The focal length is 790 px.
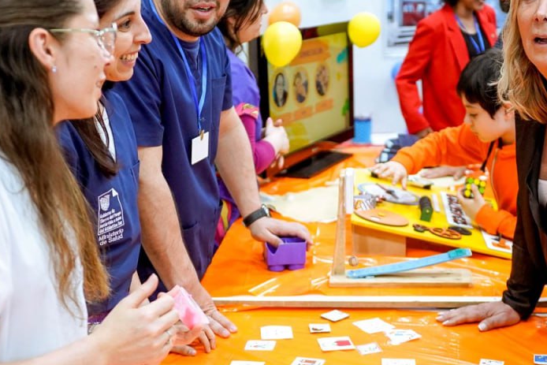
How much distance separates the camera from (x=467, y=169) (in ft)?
11.3

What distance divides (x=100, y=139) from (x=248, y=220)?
0.88m

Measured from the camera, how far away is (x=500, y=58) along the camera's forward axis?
259cm

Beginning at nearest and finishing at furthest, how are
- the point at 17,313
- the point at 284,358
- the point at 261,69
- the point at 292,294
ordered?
the point at 17,313 < the point at 284,358 < the point at 292,294 < the point at 261,69

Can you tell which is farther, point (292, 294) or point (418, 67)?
point (418, 67)

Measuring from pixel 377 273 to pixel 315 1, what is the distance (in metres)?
3.38

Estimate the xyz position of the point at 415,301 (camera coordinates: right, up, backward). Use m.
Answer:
(0.39, -0.32, -2.14)

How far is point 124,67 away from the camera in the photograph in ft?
6.52

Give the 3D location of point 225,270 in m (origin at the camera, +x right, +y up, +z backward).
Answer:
(-0.15, -0.27, -2.54)

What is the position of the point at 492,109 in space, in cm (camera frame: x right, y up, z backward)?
(75, 25, -266)

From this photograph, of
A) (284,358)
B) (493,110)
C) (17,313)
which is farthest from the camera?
(493,110)

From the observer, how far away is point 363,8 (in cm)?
540

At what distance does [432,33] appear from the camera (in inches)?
171

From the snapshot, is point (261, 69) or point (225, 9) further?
point (261, 69)

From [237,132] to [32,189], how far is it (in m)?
1.61

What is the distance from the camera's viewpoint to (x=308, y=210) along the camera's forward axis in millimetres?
3105

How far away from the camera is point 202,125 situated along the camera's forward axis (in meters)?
2.55

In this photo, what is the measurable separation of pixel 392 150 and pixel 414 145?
1.26 feet

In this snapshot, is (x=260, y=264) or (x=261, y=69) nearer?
(x=260, y=264)

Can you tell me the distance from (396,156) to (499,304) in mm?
1314

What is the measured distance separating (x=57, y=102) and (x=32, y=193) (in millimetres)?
166

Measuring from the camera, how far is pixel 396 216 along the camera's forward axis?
259cm

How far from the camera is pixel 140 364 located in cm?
141
